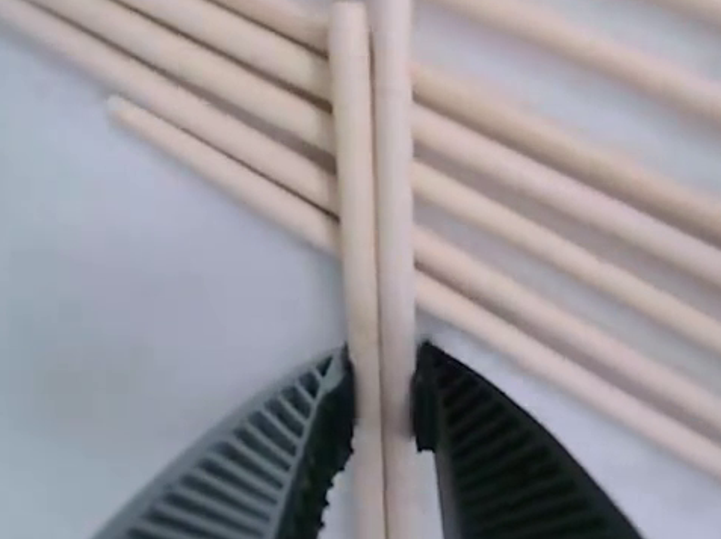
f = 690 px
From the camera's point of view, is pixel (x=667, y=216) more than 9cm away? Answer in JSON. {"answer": true}
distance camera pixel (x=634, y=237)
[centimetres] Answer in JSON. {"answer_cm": 11.7}
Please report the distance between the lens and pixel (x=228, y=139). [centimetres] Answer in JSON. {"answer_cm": 12.2}
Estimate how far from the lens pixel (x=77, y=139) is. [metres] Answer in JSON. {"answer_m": 0.125}
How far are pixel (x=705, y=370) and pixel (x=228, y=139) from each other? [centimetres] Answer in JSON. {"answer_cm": 9.7}
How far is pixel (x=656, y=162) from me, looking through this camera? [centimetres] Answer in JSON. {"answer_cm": 11.5}
